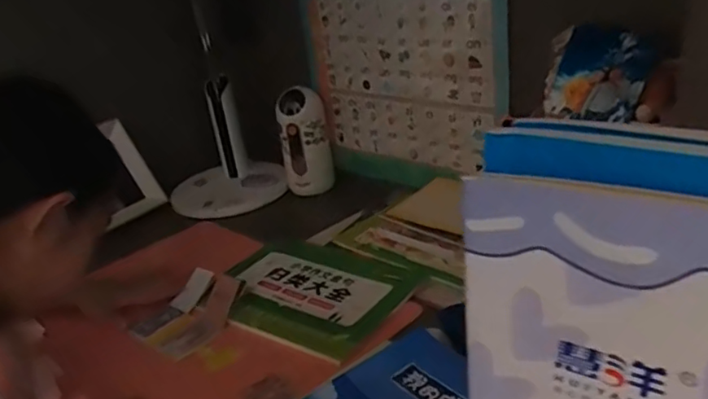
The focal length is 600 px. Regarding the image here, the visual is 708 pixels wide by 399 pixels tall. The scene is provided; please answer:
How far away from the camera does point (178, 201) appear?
3.536ft

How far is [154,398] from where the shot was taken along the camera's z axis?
610mm

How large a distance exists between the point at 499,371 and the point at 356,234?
67.9 centimetres

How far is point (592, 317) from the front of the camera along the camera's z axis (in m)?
0.158

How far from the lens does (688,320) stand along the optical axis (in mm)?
141

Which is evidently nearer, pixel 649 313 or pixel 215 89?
pixel 649 313

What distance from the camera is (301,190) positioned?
3.385 ft

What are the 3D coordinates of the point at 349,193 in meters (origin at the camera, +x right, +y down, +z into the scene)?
(-0.008, -0.010, 1.028)

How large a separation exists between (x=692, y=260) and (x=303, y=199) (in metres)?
0.912

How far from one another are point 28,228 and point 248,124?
0.732m

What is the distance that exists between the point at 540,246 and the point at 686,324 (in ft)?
0.127

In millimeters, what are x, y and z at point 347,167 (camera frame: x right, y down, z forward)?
(-11, -56, 1045)

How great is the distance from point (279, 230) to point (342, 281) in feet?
0.901

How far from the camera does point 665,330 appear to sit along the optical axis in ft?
0.477

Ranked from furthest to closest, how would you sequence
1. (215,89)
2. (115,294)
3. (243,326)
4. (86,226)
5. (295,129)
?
(215,89) > (295,129) > (115,294) > (243,326) > (86,226)

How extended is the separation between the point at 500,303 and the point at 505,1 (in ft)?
2.187

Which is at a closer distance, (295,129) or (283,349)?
(283,349)

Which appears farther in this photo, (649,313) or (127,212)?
(127,212)

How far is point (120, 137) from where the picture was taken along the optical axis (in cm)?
93.8

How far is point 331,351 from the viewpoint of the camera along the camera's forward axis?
640 mm

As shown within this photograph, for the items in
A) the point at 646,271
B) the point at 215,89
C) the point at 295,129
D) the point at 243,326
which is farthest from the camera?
the point at 215,89

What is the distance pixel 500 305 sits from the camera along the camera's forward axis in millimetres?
175

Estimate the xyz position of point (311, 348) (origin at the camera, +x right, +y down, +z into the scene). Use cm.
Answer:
(-4.6, 16.0, 64.2)
